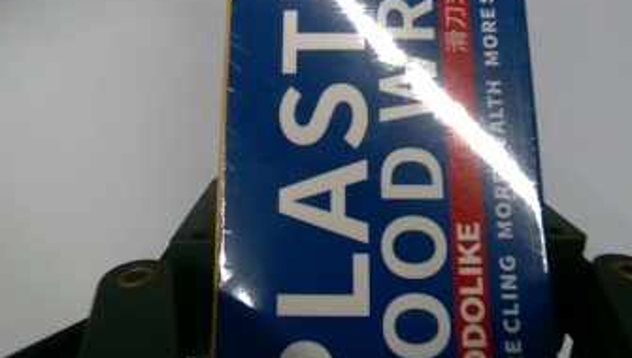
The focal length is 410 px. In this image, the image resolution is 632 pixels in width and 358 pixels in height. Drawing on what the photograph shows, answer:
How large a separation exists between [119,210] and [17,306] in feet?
0.24

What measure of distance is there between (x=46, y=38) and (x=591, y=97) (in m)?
0.35

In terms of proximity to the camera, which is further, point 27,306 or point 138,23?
point 138,23

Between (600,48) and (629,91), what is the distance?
3.4cm

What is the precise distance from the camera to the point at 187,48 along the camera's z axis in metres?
0.26

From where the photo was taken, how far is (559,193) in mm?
248

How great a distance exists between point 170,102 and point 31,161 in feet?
0.29

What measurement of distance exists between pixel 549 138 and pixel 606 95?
0.169 ft

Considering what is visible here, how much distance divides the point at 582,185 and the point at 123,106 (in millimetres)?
286

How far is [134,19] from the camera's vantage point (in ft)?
0.85

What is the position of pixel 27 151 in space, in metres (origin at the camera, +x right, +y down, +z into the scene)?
(-0.171, -0.016, 0.245)

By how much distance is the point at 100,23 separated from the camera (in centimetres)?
25.9

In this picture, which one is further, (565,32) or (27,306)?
(565,32)

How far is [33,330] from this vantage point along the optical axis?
0.751ft

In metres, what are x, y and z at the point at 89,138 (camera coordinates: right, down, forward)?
(-0.136, -0.024, 0.247)

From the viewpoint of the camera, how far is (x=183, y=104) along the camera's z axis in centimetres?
25.2

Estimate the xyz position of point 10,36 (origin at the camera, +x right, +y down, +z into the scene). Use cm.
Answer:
(-19.1, -8.9, 25.6)

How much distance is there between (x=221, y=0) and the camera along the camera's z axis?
0.867 ft

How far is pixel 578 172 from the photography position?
25.1 cm

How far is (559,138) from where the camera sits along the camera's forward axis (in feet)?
0.83
